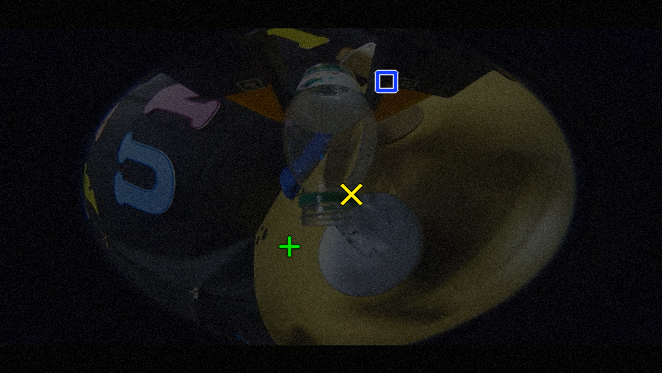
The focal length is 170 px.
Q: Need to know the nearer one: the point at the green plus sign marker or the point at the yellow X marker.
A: point at the yellow X marker
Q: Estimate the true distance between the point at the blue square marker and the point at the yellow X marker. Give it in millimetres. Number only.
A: 77
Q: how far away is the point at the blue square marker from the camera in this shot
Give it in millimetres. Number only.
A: 73
